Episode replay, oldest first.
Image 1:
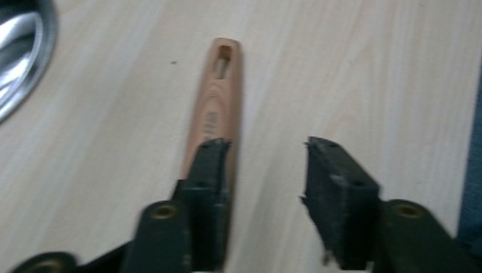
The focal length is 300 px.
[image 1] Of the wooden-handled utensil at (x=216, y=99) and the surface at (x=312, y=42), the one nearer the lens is the wooden-handled utensil at (x=216, y=99).
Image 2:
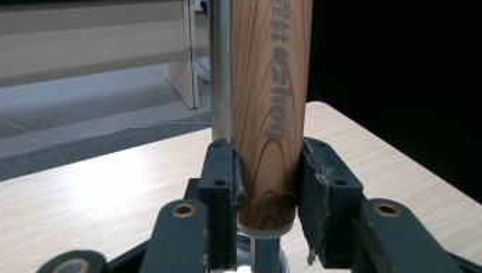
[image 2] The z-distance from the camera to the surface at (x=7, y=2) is 95.1 centimetres.
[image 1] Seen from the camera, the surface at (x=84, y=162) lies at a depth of 16.4 centimetres.
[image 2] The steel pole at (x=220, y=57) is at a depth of 19.1 centimetres.
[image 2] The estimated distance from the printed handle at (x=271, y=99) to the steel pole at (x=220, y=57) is 12.0 centimetres.
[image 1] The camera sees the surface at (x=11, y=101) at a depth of 17.4 centimetres.
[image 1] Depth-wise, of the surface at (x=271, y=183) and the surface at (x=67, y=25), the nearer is the surface at (x=271, y=183).
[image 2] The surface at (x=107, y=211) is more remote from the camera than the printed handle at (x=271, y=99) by 33.3 centimetres.
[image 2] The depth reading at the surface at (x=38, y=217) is 39.7 centimetres.
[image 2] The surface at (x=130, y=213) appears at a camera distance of 41.0 centimetres.
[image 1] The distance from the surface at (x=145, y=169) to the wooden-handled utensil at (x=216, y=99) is 5.4 centimetres.
